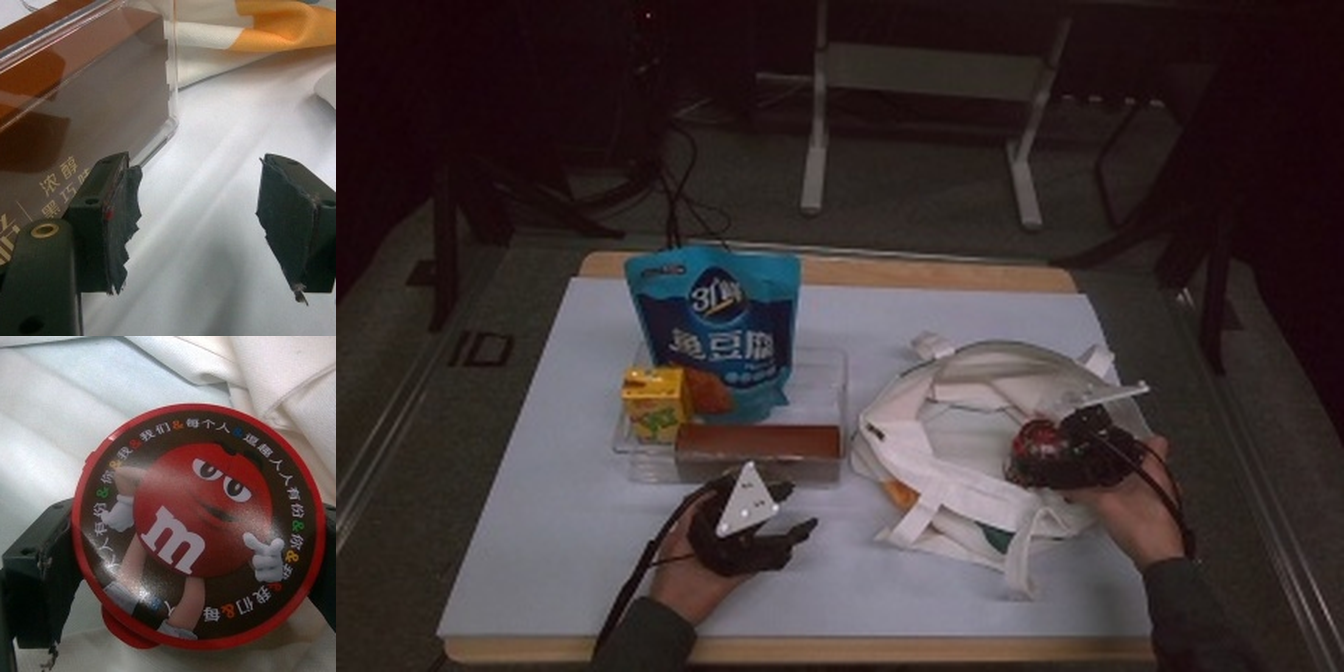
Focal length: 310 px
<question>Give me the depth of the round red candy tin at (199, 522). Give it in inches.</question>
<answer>3.2 inches</answer>
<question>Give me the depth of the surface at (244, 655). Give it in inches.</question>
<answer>4.6 inches</answer>
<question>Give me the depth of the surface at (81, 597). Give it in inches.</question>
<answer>5.1 inches</answer>
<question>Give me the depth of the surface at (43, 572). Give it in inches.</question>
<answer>2.7 inches</answer>
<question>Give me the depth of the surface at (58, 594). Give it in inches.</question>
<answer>2.9 inches</answer>
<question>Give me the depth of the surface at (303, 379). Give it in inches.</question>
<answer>4.7 inches</answer>
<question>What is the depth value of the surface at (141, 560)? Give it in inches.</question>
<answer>3.1 inches</answer>
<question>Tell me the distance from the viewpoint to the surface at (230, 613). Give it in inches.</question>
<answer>3.0 inches</answer>
